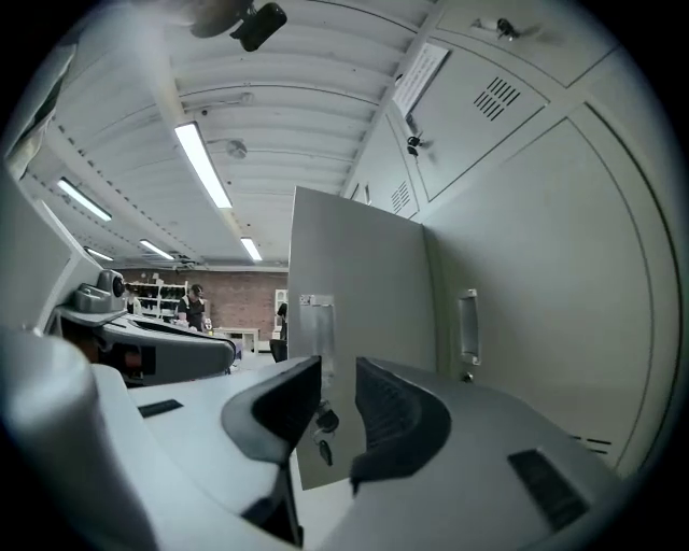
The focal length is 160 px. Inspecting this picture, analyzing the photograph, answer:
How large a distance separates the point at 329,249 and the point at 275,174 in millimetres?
2161

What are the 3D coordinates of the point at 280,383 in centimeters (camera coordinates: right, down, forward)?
(-2.7, 4.6, 6.3)

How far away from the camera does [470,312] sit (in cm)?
19.4

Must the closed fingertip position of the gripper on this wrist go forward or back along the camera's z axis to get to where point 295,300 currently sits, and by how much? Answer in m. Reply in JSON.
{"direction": "forward", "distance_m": 0.065}

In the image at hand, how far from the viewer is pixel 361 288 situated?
0.693ft

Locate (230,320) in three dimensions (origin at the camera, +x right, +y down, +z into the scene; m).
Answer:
(-3.059, 1.127, 3.971)

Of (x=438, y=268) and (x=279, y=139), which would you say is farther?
(x=279, y=139)

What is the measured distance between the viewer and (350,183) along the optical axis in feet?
5.805

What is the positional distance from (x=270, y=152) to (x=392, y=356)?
209.4 cm

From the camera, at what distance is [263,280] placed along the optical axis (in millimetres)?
4426

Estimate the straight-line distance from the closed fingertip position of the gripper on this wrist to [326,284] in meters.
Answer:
0.098

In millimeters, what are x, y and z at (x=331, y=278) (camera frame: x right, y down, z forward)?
(-12, -2, 195)

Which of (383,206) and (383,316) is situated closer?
(383,316)

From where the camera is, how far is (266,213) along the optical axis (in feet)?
8.243

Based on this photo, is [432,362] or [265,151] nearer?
[432,362]

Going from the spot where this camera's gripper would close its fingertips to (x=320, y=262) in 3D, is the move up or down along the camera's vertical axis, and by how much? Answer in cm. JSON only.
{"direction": "up", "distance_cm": 7.4}

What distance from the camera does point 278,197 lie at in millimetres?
2176

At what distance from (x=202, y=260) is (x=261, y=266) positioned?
1.666 meters

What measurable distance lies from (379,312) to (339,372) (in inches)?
3.69

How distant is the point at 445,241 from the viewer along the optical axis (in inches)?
9.61

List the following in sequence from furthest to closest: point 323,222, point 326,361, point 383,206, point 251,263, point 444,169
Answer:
1. point 251,263
2. point 383,206
3. point 444,169
4. point 323,222
5. point 326,361

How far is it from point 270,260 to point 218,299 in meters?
1.886

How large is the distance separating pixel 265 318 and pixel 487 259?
190.80 inches

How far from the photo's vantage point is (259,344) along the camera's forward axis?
4.105m

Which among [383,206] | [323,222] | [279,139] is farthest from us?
[279,139]

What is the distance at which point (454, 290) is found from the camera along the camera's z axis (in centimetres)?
22.5

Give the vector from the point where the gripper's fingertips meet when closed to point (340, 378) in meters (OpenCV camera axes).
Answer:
(0.007, 0.063, 0.068)
